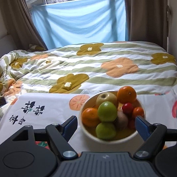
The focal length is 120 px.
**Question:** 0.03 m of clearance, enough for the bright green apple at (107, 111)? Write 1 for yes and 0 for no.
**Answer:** 0

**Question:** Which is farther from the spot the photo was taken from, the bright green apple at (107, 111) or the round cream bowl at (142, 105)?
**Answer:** The round cream bowl.

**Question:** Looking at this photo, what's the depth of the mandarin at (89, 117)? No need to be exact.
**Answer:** Around 0.34 m.

